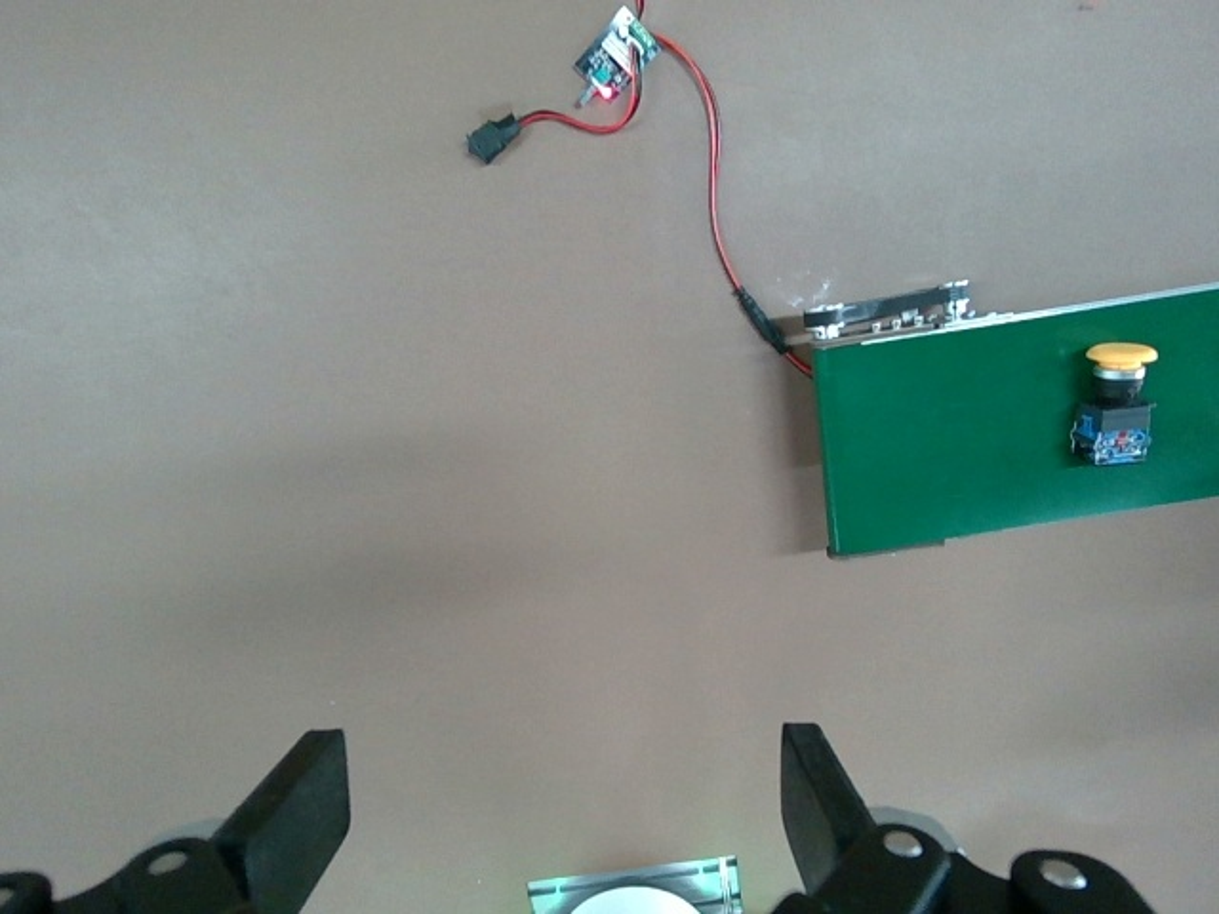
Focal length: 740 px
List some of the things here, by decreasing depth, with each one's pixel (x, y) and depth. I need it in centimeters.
- green board: [930, 437]; 50.7 cm
- small blue circuit board: [606, 65]; 50.2 cm
- yellow push button: [1111, 357]; 48.6 cm

